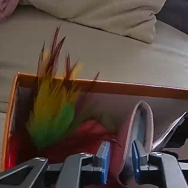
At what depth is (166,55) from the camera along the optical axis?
436 mm

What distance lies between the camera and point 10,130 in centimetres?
14.3

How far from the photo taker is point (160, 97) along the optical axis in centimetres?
20.7

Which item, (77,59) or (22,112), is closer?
(22,112)

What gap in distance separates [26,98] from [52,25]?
0.261m

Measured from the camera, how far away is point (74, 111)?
18.0 cm

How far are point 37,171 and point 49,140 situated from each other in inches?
3.48

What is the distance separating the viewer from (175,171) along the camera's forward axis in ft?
0.254

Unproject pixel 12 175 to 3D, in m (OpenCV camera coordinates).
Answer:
(-0.036, 0.035, 0.081)

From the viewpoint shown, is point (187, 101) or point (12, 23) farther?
point (12, 23)

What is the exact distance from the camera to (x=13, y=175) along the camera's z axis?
81mm

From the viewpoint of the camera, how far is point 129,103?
0.203 m

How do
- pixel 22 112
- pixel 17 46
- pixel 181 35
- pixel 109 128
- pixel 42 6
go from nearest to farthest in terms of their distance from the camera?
pixel 22 112 < pixel 109 128 < pixel 17 46 < pixel 42 6 < pixel 181 35

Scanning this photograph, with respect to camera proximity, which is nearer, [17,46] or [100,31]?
[17,46]

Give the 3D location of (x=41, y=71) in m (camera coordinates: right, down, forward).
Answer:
(-0.044, -0.019, 0.172)

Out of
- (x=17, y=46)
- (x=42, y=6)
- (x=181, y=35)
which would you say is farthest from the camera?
(x=181, y=35)

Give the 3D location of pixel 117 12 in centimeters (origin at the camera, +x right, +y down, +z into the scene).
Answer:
(4.5, -17.1, 41.0)

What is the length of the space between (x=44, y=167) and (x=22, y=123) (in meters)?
0.088

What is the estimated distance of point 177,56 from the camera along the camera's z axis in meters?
0.449

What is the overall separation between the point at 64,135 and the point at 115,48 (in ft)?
0.861

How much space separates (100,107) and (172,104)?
0.080 metres

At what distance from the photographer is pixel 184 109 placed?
22.5 centimetres

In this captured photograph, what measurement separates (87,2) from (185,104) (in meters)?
0.292
